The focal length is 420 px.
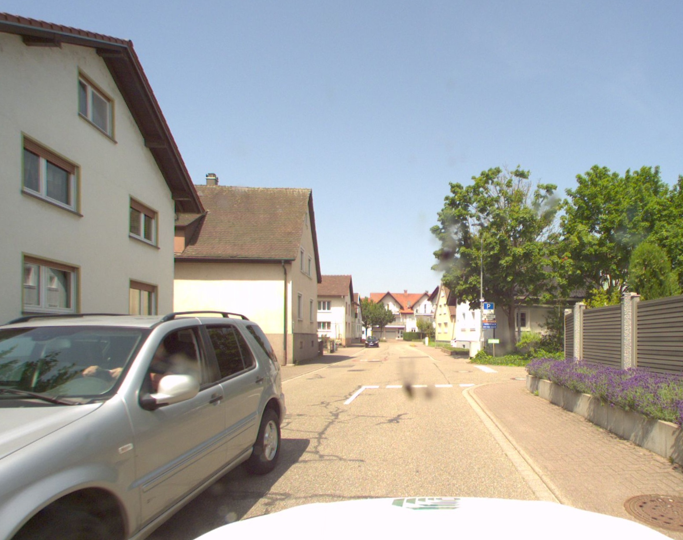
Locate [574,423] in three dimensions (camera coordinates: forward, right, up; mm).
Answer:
(5984, 3750, -2387)

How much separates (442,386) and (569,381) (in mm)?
5420

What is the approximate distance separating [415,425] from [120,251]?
12.4 m

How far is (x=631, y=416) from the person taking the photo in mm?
4819

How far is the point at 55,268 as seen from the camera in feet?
41.7

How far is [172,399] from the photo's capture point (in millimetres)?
3113

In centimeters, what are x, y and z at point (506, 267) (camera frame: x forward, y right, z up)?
(2043, 838, 22)

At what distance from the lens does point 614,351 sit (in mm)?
6764

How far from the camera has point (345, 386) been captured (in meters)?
12.9

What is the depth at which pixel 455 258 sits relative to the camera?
2570 centimetres

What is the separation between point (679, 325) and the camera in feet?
16.3

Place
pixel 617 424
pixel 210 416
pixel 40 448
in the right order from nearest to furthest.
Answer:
pixel 40 448 → pixel 210 416 → pixel 617 424

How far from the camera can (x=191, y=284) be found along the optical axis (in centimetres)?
2293

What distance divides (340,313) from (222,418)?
159ft

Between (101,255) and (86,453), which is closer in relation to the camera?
(86,453)

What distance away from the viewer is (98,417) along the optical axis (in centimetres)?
256

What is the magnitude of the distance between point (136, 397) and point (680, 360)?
20.3 feet

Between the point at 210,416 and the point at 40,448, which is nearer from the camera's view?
the point at 40,448

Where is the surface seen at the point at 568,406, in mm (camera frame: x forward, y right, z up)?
(7125, 4295, -2499)

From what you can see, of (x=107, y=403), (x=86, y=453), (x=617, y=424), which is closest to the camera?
(x=86, y=453)

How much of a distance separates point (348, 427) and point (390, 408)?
6.26 ft

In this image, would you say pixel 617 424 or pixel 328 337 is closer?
pixel 617 424

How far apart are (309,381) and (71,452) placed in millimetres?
12772
